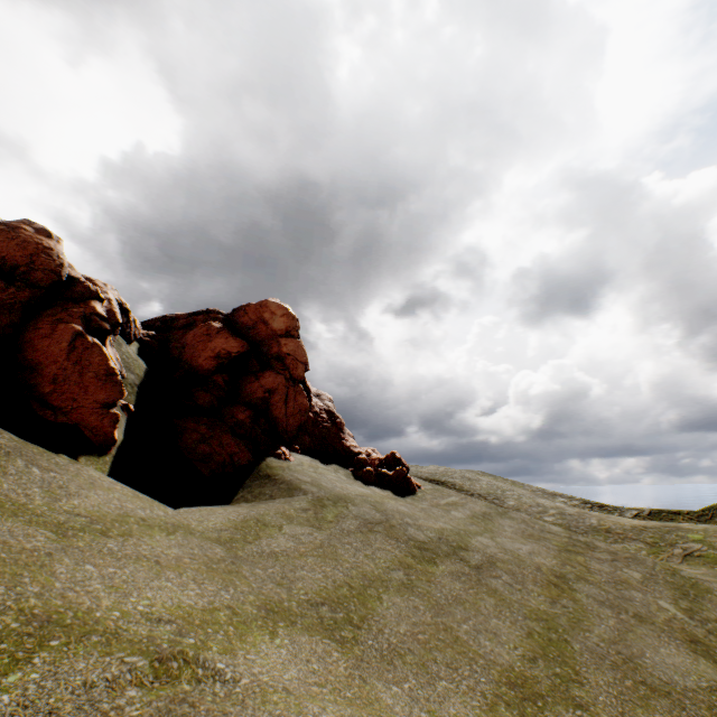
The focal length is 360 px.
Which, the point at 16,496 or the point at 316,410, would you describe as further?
the point at 316,410

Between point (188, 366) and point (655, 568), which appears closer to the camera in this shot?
point (655, 568)

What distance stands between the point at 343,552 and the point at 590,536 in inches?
1073

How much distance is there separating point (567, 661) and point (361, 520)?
5848 mm

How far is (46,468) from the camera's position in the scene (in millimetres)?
7129

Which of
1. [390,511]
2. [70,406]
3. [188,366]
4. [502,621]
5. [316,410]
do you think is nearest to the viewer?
[502,621]

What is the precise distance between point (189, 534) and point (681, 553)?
32121 mm

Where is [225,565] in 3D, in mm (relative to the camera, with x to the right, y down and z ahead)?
(-2521, 3926, 6809)

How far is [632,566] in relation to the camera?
12.8 metres

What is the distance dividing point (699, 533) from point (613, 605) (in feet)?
82.4

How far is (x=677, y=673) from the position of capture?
782 centimetres

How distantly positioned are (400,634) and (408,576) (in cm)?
239

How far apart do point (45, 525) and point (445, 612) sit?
7.73 metres

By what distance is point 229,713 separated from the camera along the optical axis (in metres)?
3.46

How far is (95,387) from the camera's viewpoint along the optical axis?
31.7ft

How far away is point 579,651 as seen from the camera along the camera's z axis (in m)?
7.80

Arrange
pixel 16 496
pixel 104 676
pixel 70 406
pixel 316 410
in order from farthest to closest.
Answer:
pixel 316 410 → pixel 70 406 → pixel 16 496 → pixel 104 676

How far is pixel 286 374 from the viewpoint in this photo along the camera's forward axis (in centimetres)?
1817

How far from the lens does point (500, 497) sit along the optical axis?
35500 mm

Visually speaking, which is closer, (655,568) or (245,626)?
(245,626)

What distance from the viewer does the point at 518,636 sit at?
25.3 feet

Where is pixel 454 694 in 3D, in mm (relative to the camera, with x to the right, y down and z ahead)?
(1482, 5192, 5547)

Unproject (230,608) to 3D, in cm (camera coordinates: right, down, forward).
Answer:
(-196, 382, 546)
